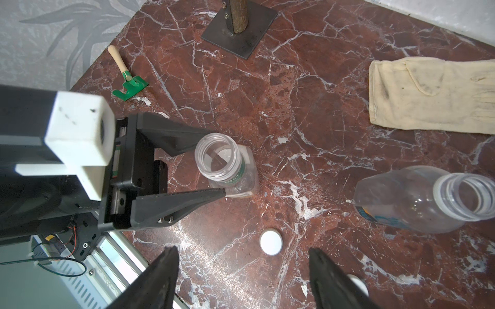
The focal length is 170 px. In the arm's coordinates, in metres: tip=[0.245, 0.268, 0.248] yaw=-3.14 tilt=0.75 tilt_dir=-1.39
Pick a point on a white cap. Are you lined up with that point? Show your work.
White cap: pixel (270, 239)
Where the gripper would land if lowered straight down: (263, 222)
Offset right in the picture ≈ 0.012 m
Offset up in the picture ≈ -0.026 m
Picture right, in the arm's axes = (cos(yaw), sin(yaw)) = (cos(-3.14), sin(-3.14)) = (-1.000, -0.002)
Picture up, in the arm's axes = (-sin(yaw), cos(yaw)) = (0.002, -1.000)
Move = offset right * picture right + offset up * picture up = 0.012 * (-1.000, -0.002) + (-0.026) * (0.002, -1.000) = (-0.012, 0.026) m
New position = tip + move = (0.245, 0.268) + (-0.012, 0.026) = (0.233, 0.294) m
Distance to move = sqrt((-0.012)^2 + 0.026^2) = 0.029 m
Lined up (within 0.02 m)? 0.029 >= 0.02, so no
